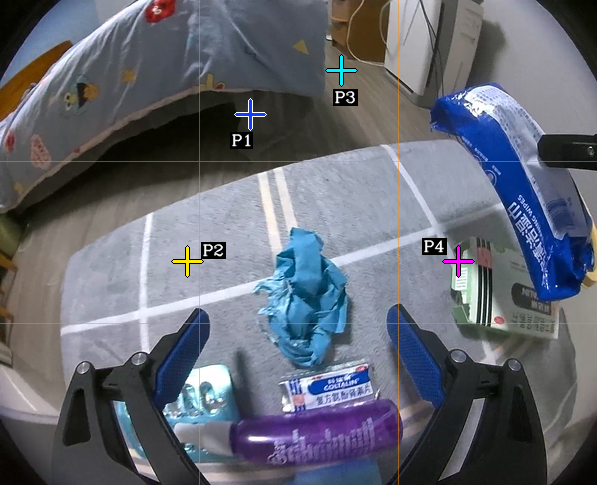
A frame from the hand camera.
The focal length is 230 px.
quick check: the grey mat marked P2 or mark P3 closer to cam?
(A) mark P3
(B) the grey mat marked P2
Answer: (B)
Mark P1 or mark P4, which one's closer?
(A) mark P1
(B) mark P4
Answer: (B)
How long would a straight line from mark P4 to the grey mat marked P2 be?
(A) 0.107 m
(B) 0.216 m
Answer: (B)
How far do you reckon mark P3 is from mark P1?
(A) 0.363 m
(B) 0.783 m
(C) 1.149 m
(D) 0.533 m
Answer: (B)
